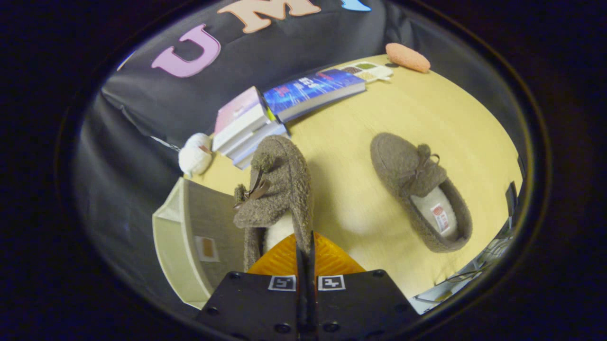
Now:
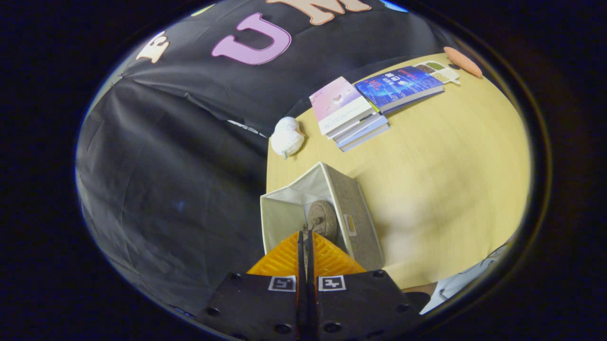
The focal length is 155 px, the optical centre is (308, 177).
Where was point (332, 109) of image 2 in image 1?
[229, 121]
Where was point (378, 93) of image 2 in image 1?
[281, 99]
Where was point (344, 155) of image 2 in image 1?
[242, 173]
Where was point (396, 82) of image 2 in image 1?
[307, 86]
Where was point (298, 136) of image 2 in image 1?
[203, 154]
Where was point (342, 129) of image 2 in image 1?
[234, 143]
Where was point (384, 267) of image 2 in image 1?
hidden
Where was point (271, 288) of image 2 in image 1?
on the gripper
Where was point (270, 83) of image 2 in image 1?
[191, 97]
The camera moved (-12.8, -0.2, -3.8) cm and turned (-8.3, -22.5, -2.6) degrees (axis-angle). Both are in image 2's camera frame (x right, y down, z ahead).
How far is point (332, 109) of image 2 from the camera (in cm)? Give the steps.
Same point in image 1: (229, 121)
Lens distortion: too large to triangulate
Estimated depth ≈ 42.0 cm
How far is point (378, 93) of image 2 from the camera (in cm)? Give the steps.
Same point in image 1: (281, 99)
Lens distortion: too large to triangulate
Estimated depth ≈ 35.6 cm
